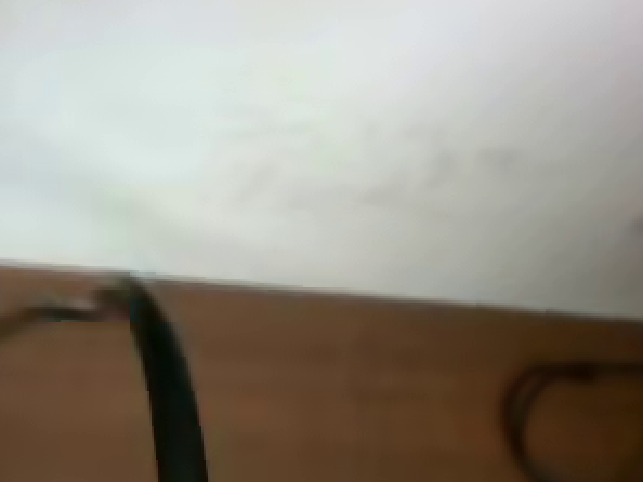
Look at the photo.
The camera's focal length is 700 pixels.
* **3D distance between the surface at 312,197 and the surface at 399,353 (cm):** 17.9
* **the surface at 494,308 range from camera (cm):** 72.3
* **depth to the surface at 453,212 (cm):** 60.6
